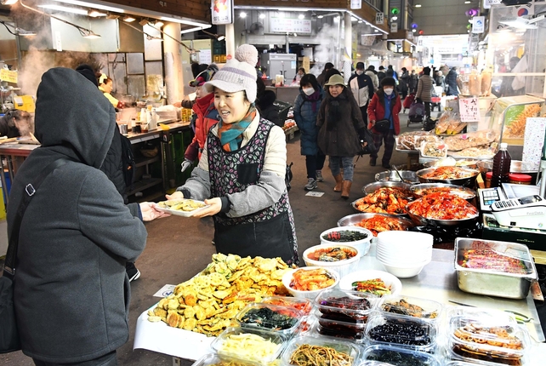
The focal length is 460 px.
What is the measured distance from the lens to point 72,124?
6.26 ft

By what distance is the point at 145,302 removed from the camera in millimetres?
4569

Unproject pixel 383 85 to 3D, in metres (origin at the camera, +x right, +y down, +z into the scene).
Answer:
(2.31, -2.05, 9.73)

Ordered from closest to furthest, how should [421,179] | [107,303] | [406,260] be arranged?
[107,303], [406,260], [421,179]

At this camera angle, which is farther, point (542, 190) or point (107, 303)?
point (542, 190)

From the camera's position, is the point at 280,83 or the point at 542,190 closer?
the point at 542,190

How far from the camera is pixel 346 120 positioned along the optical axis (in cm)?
756

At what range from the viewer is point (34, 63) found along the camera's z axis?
10.9 metres

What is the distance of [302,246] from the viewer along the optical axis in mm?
5996

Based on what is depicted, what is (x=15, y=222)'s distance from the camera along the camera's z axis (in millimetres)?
1954

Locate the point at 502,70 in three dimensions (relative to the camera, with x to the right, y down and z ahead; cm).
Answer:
(374, -184, 759)

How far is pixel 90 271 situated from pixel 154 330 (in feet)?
1.43

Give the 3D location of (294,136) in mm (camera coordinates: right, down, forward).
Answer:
(728, -1559, 15540)

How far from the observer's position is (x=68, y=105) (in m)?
1.89

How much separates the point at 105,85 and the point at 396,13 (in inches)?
1068

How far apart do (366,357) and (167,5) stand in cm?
1055

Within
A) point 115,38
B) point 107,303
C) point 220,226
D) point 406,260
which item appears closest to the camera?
point 107,303

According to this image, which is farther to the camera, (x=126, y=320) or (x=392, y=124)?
(x=392, y=124)

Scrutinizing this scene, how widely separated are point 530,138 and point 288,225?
7.55 ft

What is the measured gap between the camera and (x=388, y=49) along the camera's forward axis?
1265 inches

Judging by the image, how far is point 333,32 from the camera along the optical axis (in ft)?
63.2

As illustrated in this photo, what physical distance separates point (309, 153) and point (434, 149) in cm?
294

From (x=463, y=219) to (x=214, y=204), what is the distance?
5.61 ft
